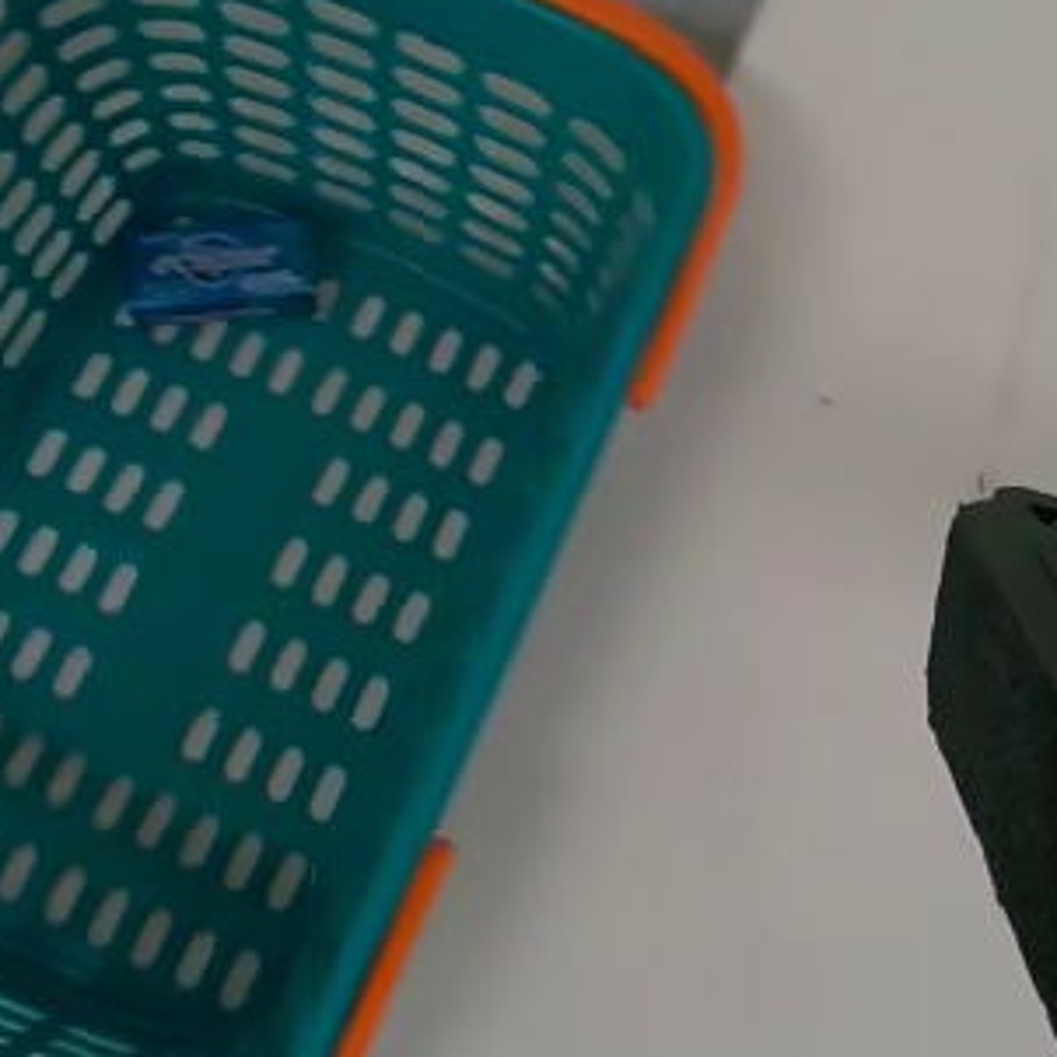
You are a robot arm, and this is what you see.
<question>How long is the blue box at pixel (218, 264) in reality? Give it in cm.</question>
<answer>8.3 centimeters or so.</answer>
